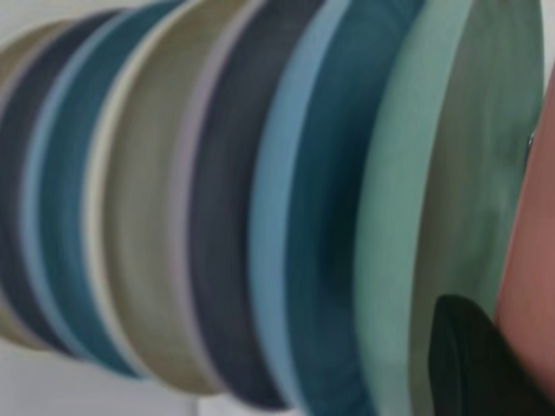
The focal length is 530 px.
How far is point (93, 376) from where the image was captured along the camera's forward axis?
1.257 ft

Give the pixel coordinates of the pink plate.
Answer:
(533,261)

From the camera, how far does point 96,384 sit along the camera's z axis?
15.18 inches

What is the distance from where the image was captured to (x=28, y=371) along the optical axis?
1.140 feet

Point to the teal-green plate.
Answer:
(451, 173)

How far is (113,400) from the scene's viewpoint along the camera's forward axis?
15.56 inches
